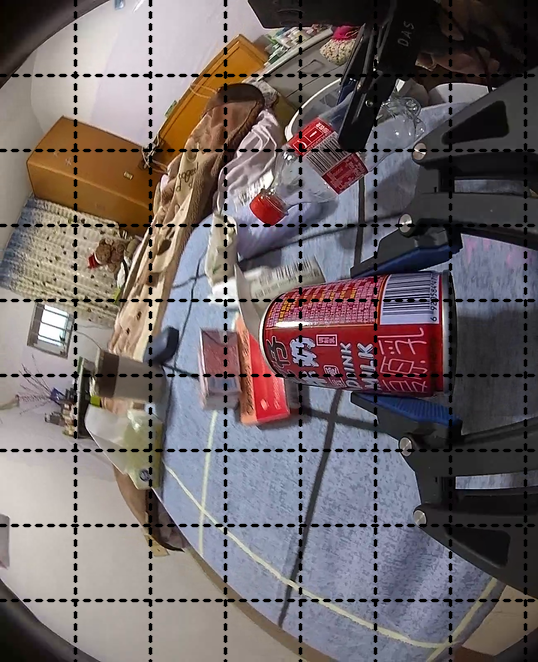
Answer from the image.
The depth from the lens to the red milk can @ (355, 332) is 0.089 meters.
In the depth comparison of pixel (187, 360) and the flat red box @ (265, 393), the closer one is the flat red box @ (265, 393).
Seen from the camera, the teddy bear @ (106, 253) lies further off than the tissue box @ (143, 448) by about 1.693 meters.
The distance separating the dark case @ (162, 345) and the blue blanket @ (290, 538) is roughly 0.378 meters.
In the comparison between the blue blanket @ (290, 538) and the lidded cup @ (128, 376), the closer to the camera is the blue blanket.
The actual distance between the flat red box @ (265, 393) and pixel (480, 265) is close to 0.189 meters.
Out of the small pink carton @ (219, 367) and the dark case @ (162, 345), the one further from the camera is the dark case.
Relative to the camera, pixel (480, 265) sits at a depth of 0.124 meters.
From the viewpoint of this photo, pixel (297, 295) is 0.117 meters away.
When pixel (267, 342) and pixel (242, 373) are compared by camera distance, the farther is pixel (242, 373).
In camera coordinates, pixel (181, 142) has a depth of 1.426 meters.
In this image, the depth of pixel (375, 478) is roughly 0.141 meters.
